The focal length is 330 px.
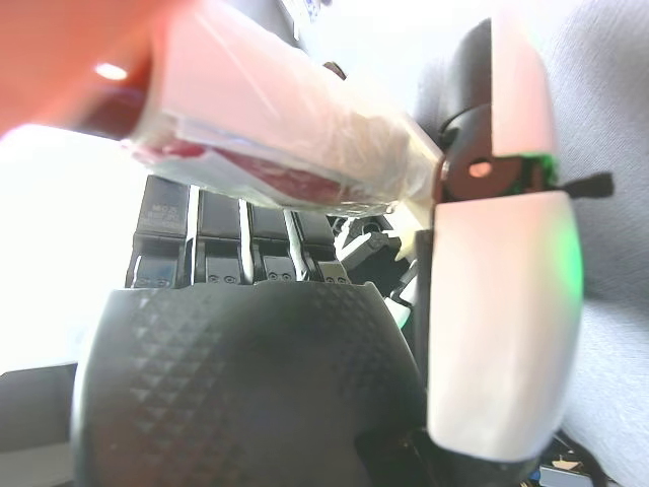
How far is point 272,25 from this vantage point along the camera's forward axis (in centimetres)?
39.5
